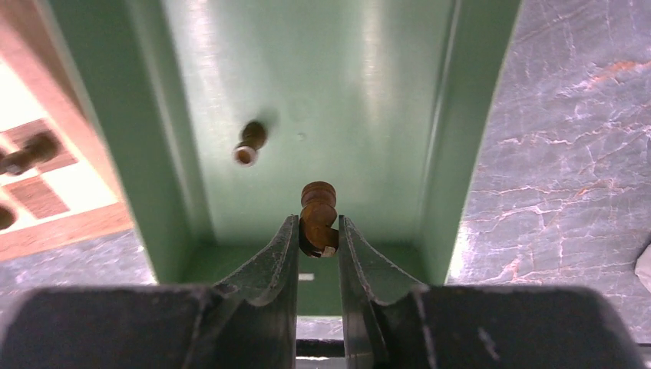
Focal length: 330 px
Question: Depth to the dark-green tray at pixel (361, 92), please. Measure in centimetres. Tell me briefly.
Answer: The dark-green tray at pixel (361, 92) has a depth from the camera of 20.1 cm.

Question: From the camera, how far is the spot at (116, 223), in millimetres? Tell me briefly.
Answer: The depth of the spot at (116, 223) is 227 mm.

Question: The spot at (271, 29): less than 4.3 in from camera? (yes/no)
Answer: No

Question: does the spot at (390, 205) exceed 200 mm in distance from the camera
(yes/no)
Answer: Yes

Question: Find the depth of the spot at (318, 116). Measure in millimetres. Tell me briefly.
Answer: In this image, the depth of the spot at (318, 116) is roughly 209 mm.

